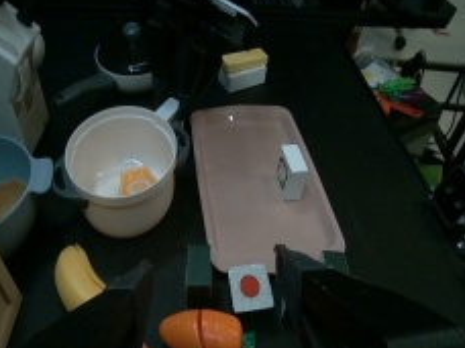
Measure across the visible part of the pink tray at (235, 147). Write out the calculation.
Real size ≈ 17.2 cm
Edge pixels: (201, 198), (316, 174)
Apparent size = √((316 − 201)² + (198 − 174)²) = 117 px
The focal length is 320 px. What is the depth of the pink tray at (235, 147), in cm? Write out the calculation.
Depth = focal length × real size ÷ apparent size = 320 × 17.2 ÷ 117 = 47.0 cm
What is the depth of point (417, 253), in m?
0.398
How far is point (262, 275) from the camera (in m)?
0.343
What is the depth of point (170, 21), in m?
0.307
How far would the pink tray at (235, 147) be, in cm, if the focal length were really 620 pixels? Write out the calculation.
Depth = focal length × real size ÷ apparent size = 620 × 17.2 ÷ 117 = 91.1 cm
